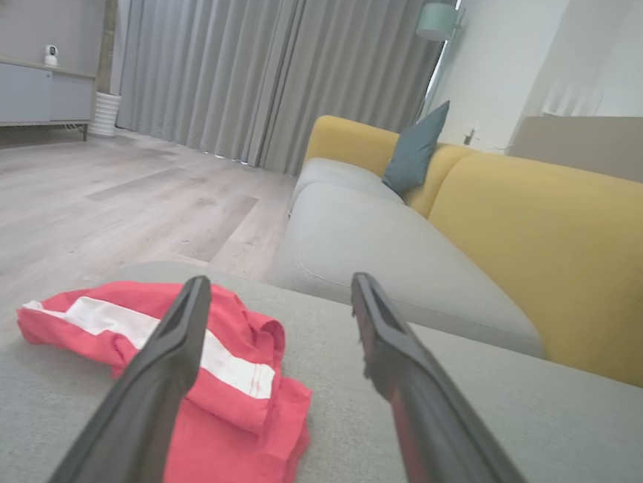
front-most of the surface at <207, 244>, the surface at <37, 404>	surface at <37, 404>
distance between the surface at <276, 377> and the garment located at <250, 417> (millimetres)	62
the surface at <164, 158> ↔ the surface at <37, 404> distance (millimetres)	2983
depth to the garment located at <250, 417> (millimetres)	255
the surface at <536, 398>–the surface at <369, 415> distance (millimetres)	236
